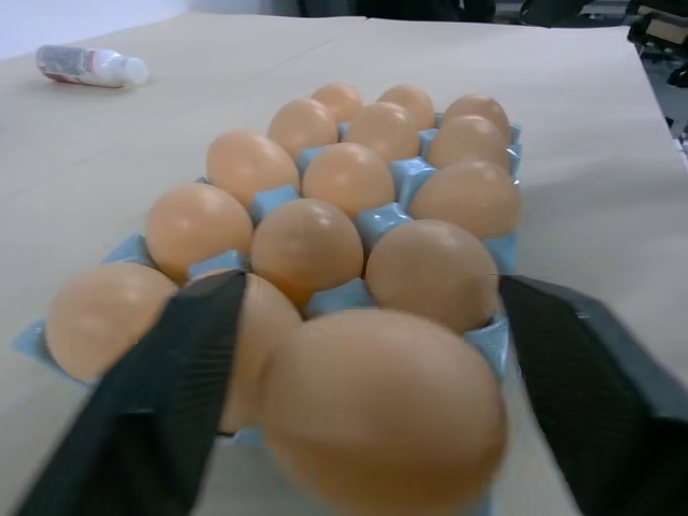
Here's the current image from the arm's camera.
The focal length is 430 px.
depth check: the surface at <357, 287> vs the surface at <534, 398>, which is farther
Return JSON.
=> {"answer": "surface at <357, 287>"}
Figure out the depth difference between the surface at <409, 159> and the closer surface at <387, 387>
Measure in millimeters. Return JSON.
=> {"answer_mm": 137}
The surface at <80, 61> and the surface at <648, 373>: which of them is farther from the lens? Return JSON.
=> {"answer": "surface at <80, 61>"}
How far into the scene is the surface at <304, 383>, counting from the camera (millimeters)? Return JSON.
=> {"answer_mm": 78}
